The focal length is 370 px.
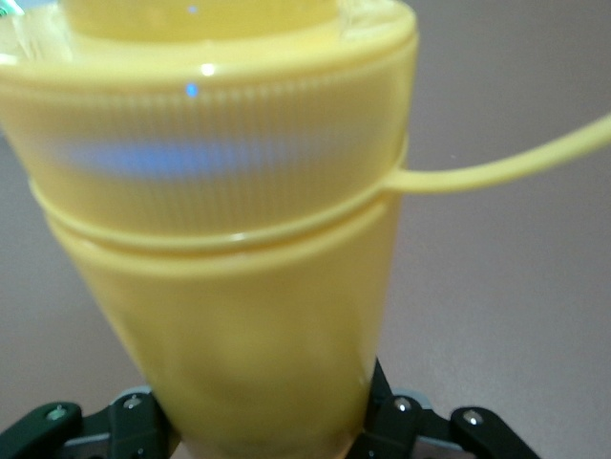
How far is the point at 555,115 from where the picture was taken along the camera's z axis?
298 mm

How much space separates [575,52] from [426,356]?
323 millimetres

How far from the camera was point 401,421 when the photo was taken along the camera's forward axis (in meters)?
0.104

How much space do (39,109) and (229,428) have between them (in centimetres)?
9.1

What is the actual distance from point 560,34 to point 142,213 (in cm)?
44.3

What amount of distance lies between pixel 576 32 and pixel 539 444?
1.237 ft

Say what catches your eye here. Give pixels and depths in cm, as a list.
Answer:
- yellow squeeze bottle (229, 239): 8.0 cm

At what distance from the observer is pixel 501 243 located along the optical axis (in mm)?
242

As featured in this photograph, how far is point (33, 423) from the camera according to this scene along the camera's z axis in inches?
3.98

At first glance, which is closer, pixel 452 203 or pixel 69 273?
pixel 452 203

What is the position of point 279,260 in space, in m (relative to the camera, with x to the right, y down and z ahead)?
(-0.006, 0.007, 0.083)

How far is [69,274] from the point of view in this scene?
334mm

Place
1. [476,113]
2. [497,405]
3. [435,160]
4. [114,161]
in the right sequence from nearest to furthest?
[114,161], [497,405], [435,160], [476,113]

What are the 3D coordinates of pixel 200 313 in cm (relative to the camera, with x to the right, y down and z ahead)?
(-2.4, 1.8, 8.1)

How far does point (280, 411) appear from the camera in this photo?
10.0cm

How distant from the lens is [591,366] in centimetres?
18.8

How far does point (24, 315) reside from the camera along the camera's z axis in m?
0.317

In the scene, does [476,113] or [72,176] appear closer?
[72,176]
